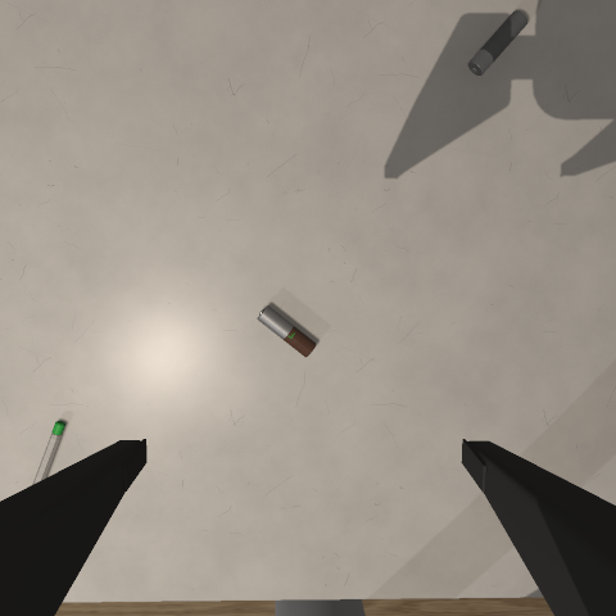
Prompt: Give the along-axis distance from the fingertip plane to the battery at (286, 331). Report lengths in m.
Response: Something like 0.282 m.

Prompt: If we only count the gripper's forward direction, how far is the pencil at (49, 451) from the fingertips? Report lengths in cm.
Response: 28.1 cm along the approach axis.

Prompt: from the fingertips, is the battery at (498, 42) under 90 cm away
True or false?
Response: true

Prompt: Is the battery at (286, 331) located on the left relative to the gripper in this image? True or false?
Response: true

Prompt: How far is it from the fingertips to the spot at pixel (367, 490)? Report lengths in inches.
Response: About 13.4 in from the spot at pixel (367, 490).

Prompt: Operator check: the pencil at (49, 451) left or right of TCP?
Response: Easy: left.

